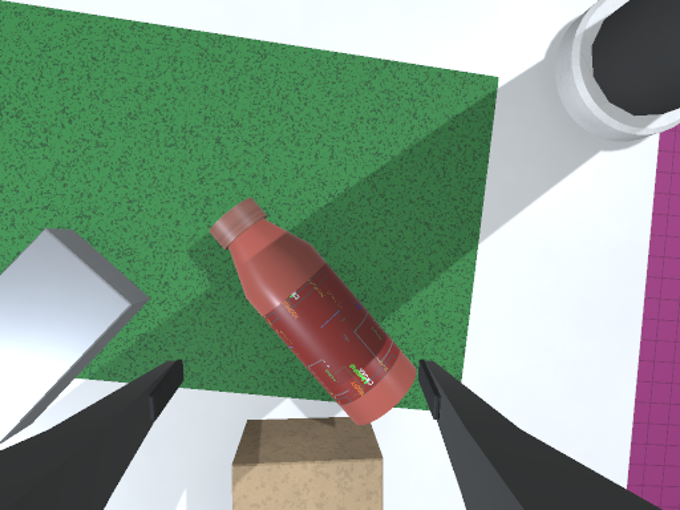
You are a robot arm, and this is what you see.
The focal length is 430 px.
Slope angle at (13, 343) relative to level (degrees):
0
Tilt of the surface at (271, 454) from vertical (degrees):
0
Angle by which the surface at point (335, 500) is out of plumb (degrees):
90
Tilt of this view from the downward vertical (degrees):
4
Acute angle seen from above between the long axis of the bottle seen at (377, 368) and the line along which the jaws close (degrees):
50
